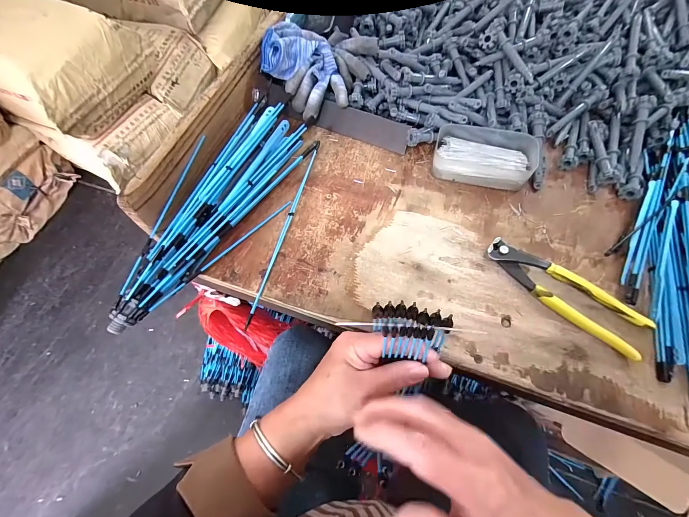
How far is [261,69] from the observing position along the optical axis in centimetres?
42.8

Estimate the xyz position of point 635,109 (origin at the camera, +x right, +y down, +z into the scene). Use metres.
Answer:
(0.374, -0.191, 0.405)

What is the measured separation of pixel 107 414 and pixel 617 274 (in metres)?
1.411

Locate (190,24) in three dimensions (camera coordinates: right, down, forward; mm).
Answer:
(-720, -1097, 1475)

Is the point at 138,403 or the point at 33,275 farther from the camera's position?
the point at 33,275

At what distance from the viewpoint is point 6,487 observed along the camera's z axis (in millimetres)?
1004

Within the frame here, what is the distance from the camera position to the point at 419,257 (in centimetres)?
36.1

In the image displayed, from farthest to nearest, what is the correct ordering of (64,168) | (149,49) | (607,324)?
(64,168)
(149,49)
(607,324)

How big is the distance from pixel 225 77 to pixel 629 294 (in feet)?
1.681

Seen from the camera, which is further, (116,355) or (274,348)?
(116,355)

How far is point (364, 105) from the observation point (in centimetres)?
44.4

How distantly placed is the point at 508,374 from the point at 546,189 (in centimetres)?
24.2

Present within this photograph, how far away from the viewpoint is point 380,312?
229 mm

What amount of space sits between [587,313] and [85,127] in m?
1.551

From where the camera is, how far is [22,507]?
100.0cm

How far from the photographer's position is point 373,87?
0.456m

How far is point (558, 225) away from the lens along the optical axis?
375 mm

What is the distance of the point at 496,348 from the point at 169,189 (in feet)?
1.252

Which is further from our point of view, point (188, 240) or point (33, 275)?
point (33, 275)

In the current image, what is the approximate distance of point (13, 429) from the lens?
1084 millimetres

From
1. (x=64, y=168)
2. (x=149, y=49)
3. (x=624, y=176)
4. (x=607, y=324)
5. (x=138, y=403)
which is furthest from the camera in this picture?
(x=64, y=168)

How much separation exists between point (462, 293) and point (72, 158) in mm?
1731

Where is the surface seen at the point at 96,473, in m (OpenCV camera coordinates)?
(-0.791, 0.687, 1.005)
